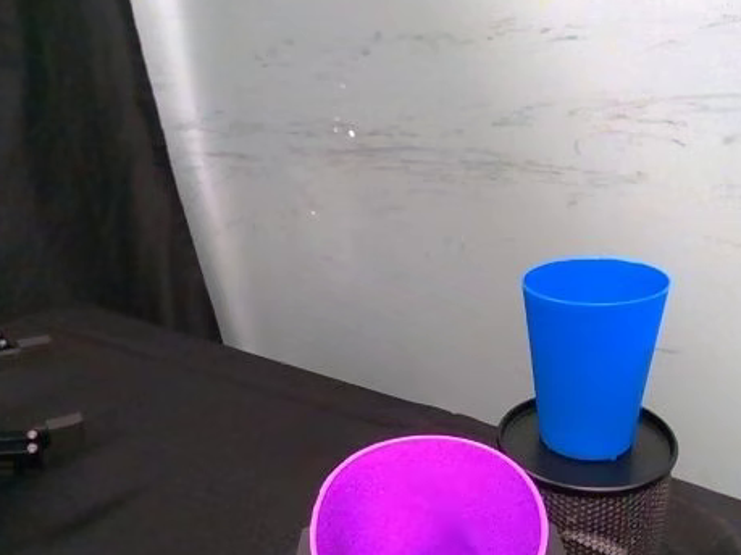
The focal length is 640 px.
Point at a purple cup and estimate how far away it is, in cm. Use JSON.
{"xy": [428, 536], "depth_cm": 16.5}
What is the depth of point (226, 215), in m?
1.051
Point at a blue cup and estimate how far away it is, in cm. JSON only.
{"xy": [594, 310], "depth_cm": 25.7}
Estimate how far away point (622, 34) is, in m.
0.609
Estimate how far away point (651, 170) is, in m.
0.639
